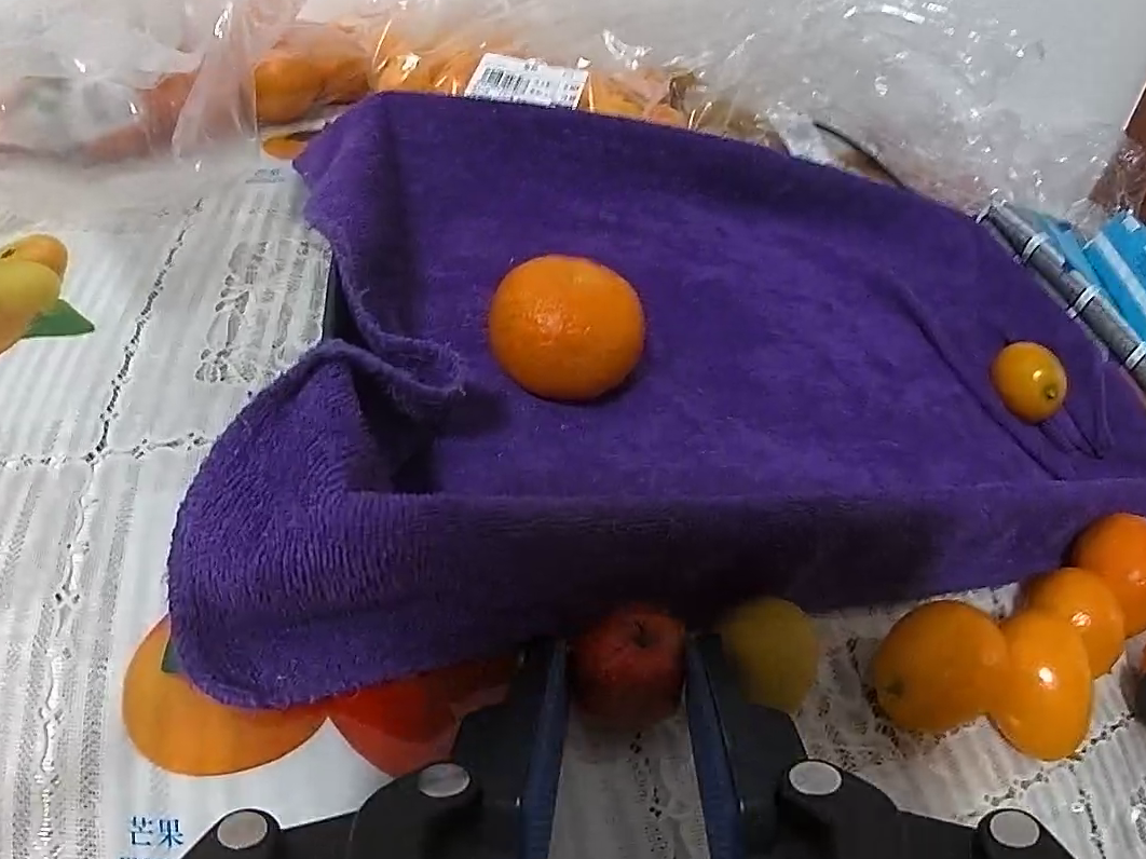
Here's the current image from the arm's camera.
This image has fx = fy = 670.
Along the camera's depth axis, is the small kumquat closer or farther than the yellow-green fruit located at (771, 652)? -> farther
depth check: moving the small red fruit located at (629, 665) to the small kumquat, does it go closer to the camera or farther from it? -> farther
is the small kumquat left or right of the small red fruit located at (629, 665) in this picture? -> right
Taking the mandarin as reference, does the yellow-green fruit located at (771, 652) lie to the right or left of it in the picture? -> right
If the robot picked up the purple towel located at (745, 339), which way would it have to carry it in the image to reach the small red fruit located at (629, 665), down or up? -> down
What depth direction, closer to the camera or farther from it, takes the purple towel located at (745, 339) to the small red fruit located at (629, 665)? -> closer
Moving the mandarin toward the purple towel located at (745, 339): is that a move to the left or to the right in this view? -> right
